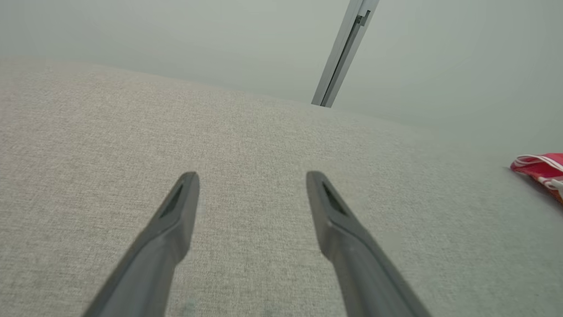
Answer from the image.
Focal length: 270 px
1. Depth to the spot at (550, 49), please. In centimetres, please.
44.8
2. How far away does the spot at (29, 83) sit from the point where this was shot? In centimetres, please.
25.1
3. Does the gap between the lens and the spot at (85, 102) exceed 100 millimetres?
Yes
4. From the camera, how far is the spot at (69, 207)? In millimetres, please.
165
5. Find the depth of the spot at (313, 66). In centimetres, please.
45.8
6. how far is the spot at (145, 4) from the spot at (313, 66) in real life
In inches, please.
11.3
